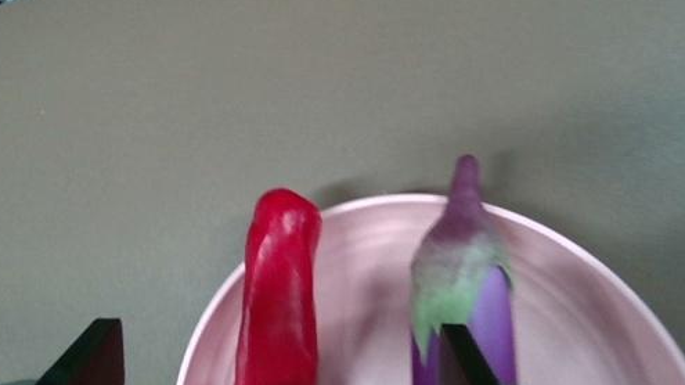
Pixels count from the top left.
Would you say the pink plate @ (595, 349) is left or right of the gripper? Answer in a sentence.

For the pink plate, it's right.

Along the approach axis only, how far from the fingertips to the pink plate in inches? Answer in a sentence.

That'd be 1.4 inches.

